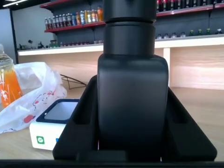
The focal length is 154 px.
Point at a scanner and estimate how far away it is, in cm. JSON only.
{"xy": [54, 126], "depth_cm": 28.6}
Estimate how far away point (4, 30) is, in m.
0.698
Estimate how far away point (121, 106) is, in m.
0.075
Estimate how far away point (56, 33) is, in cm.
231.0
